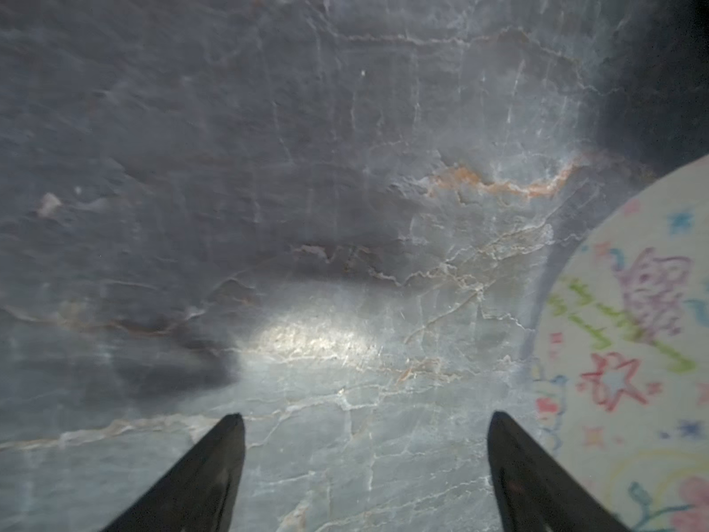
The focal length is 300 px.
quick check: point [305, 98] or point [657, 66] closer to cam? point [305, 98]
quick check: point [491, 270] or point [447, 423] closer to cam? point [491, 270]
quick check: point [373, 369] or point [262, 204] closer to cam? point [262, 204]
Point [447, 423] is how far from point [491, 270]? 8.7 cm
Check whether the distance from the camera to point [26, 179] exceeds 5 cm. yep
From point [305, 98], how far is point [26, 179]? 7.5 cm
What's the 3D distance point [262, 204] to point [373, 369]? 8.4 cm
